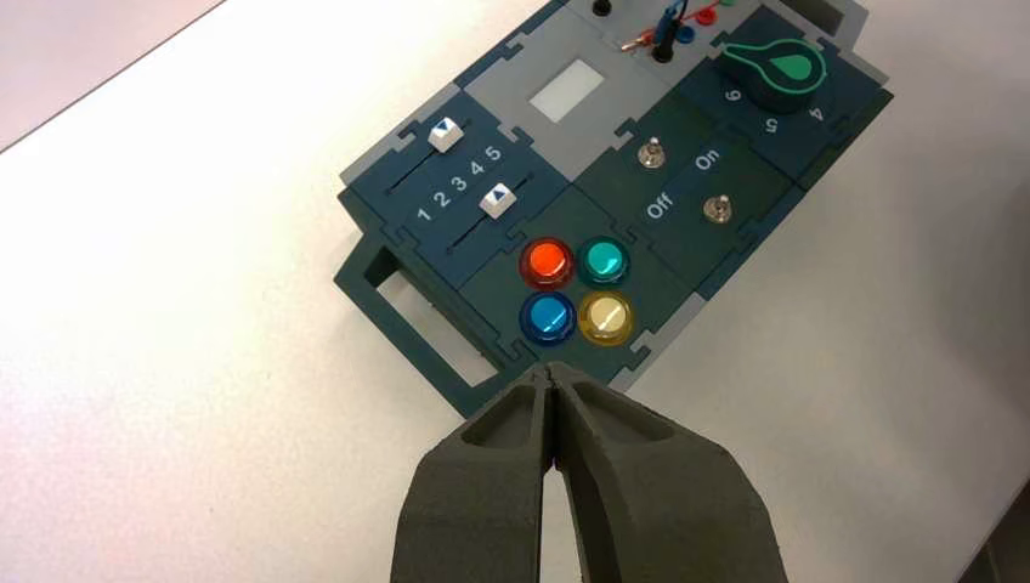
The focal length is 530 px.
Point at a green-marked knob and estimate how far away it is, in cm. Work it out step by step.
Pixel: (777, 69)
Opposite edges: (770, 42), (777, 111)
Span in pixels = √((777 - 770)² + (111 - 42)²) = 69 px
Physical span ≈ 4.4 cm
Distance = focal length · physical span / span in pixels = 530 · 4.4 / 69 = 33.8 cm
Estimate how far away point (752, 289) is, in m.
0.40
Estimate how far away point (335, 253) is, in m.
0.41
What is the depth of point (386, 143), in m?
0.34
